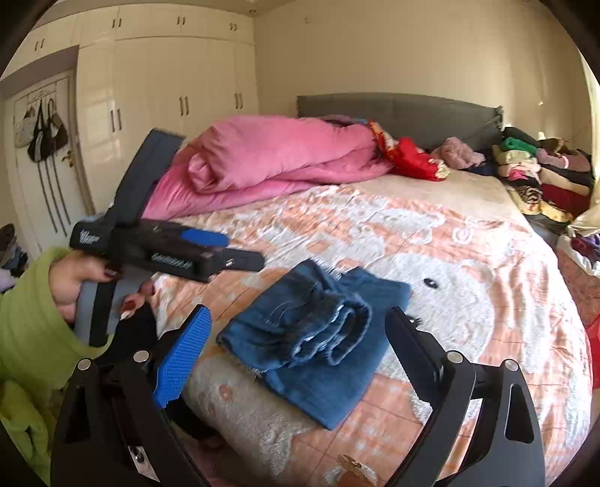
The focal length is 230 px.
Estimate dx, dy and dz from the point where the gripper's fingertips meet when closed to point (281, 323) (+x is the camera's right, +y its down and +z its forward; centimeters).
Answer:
(-2.1, 5.5, 13.3)

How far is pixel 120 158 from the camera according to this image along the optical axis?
159.2cm

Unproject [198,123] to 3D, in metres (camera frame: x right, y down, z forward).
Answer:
(-1.118, -1.378, 2.153)

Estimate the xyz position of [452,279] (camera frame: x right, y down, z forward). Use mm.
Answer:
(291, 63, 360)

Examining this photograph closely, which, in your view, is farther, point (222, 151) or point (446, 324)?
point (222, 151)

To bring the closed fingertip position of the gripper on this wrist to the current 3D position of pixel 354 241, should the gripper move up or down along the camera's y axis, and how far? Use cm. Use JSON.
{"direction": "up", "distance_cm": 4.7}

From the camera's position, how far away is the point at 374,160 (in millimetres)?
1202

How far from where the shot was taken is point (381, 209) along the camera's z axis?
2.145 feet

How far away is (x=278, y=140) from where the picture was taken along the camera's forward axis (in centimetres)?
66.4

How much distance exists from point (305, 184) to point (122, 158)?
195.2cm

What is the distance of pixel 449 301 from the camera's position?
1.019ft

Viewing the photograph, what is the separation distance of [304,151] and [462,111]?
70.95 inches

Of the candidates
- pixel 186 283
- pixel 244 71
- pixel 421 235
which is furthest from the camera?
pixel 244 71

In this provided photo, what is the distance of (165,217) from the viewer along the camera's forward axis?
0.69m

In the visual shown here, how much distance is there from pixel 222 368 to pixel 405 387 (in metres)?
0.23

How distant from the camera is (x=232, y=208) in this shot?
77.3 centimetres

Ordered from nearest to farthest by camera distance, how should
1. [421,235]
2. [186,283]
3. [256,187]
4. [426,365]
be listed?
1. [426,365]
2. [186,283]
3. [421,235]
4. [256,187]

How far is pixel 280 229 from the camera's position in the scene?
22.17 inches

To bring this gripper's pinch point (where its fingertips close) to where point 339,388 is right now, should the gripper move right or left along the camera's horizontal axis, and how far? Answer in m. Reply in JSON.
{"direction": "right", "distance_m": 0.045}

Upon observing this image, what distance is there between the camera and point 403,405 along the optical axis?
0.19m

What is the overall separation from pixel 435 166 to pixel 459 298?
3.017 ft

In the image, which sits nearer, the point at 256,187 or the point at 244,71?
the point at 256,187

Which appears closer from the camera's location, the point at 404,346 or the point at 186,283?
the point at 404,346

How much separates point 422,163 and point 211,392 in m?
1.21

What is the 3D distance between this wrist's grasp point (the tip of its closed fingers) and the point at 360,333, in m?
0.16

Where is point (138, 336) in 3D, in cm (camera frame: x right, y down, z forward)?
(-27.4, 15.5, 30.2)

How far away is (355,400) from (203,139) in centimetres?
87.3
